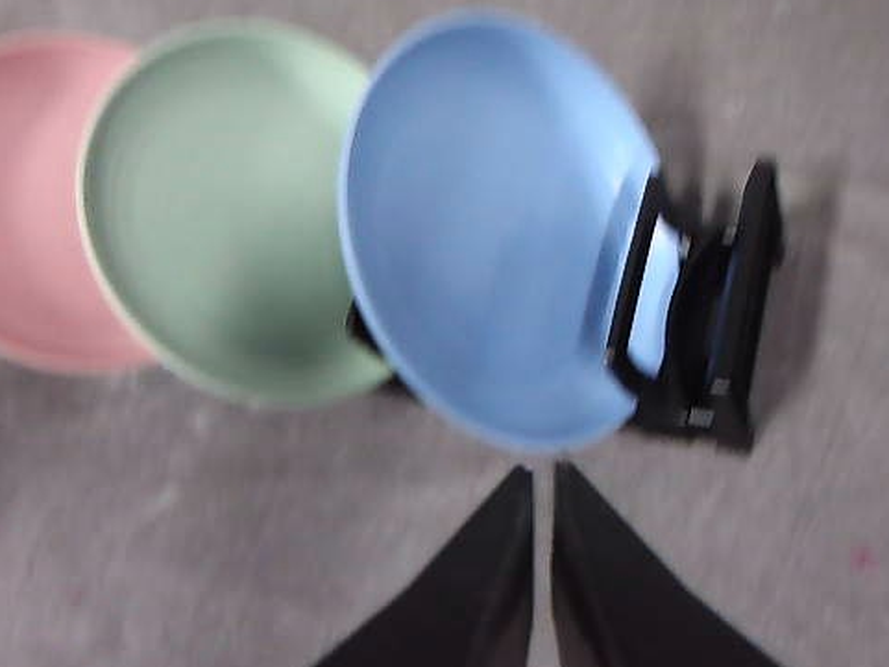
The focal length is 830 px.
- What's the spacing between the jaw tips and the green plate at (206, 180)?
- 13.6 inches
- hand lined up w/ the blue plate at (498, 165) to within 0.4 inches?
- no
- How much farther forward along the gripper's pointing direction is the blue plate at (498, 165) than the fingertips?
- 11.5 inches
